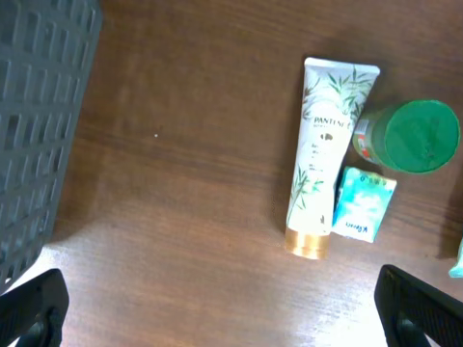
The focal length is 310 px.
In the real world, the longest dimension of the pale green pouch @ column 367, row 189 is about 7.5 centimetres.
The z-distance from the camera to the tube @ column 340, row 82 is 32.6 centimetres.
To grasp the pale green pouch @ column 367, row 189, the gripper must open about 5.1 centimetres.
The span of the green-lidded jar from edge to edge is 6.1 centimetres.
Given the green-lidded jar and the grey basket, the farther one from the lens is the green-lidded jar.
